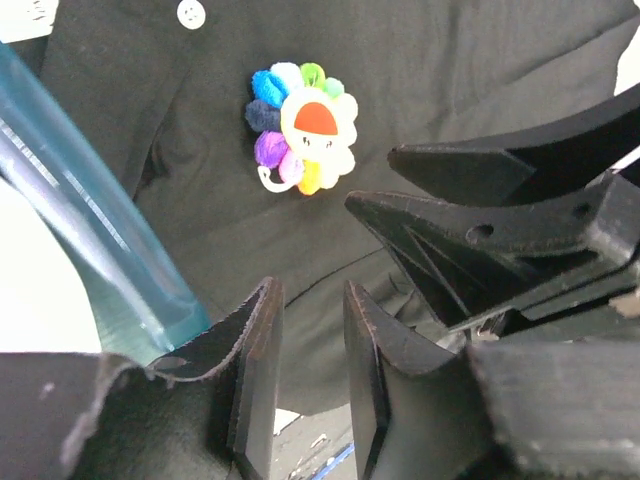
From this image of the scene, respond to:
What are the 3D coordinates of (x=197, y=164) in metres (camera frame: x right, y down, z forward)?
(-0.060, -0.038, 0.191)

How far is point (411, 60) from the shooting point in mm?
269

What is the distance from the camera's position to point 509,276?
14.0 cm

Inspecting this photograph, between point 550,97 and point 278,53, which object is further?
point 550,97

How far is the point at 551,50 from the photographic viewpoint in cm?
37.7

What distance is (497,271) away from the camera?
14.6 centimetres

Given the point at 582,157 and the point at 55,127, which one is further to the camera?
the point at 582,157

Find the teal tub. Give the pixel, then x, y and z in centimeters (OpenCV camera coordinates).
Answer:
[89, 260], at (-7.3, 0.6, 12.2)

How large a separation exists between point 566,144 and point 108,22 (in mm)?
179

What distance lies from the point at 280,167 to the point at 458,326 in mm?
115

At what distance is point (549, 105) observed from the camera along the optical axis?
15.40 inches

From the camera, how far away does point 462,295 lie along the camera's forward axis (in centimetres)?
16.4

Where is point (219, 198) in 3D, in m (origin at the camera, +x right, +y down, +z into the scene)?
(-0.053, -0.023, 0.204)

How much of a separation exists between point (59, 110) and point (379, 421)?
0.114m

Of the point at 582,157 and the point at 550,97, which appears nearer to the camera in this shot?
the point at 582,157

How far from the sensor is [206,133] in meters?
0.190

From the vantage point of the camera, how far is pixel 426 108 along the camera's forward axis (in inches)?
11.27

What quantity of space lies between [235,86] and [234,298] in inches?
4.42
